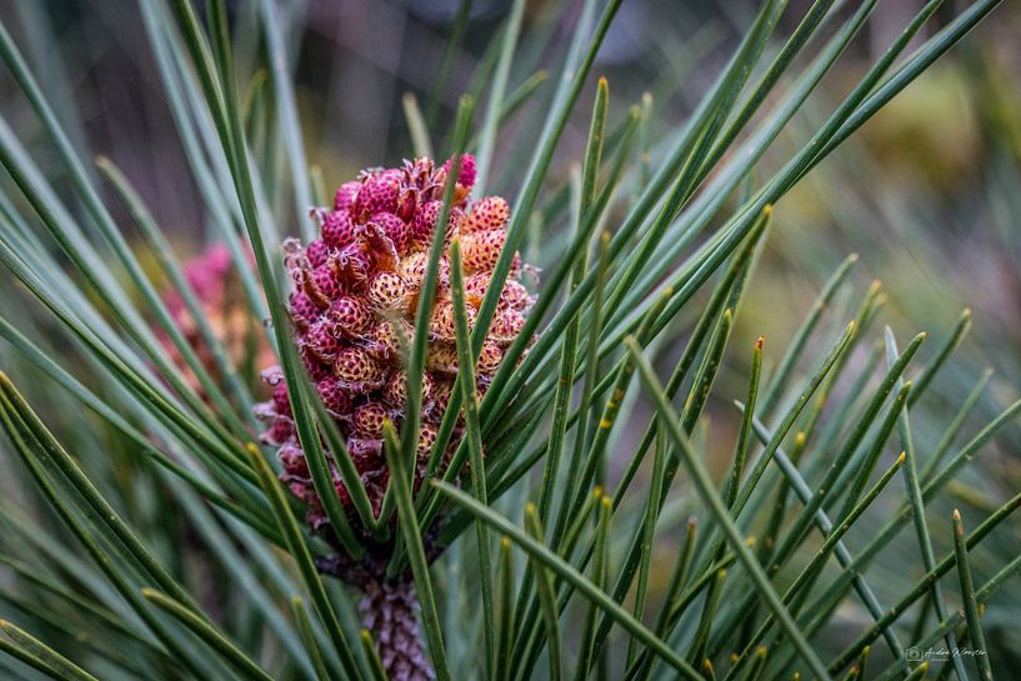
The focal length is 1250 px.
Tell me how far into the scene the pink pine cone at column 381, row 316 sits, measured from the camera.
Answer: 15.4 cm
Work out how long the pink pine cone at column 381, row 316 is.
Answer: 5.0 cm
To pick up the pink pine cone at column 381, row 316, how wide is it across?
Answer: 2.8 cm
